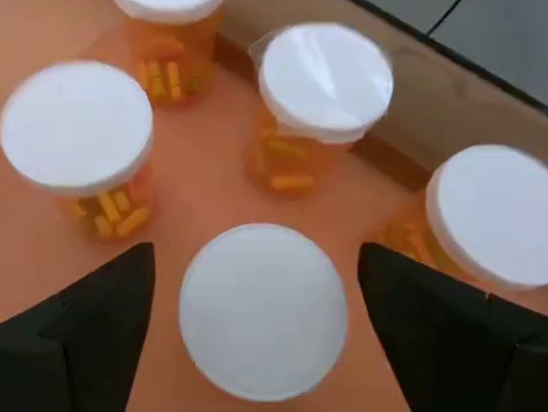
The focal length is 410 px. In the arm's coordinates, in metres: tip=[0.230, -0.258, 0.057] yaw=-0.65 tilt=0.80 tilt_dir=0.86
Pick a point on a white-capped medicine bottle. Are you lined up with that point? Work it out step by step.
White-capped medicine bottle: at (262, 309)
Spot straight below the gripper: (255, 257)
Error right in the picture: about 0.002 m
Error up in the picture: about -0.014 m
Picture right, in the arm's axes = (cos(yaw), sin(yaw)) = (cos(-0.65), sin(-0.65)) = (0.796, -0.605)
Picture up, in the arm's axes = (-sin(yaw), cos(yaw)) = (0.605, 0.796)
Move = error right * picture right + error up * picture up = 0.002 * (0.796, -0.605) + (-0.014) * (0.605, 0.796) = (-0.007, -0.012) m
New position = tip + move = (0.230, -0.258) + (-0.007, -0.012) = (0.223, -0.270) m
Length of the move = sqrt((-0.007)^2 + (-0.012)^2) = 0.014 m
Lined up (within 0.02 m)? 0.014 < 0.02, so yes
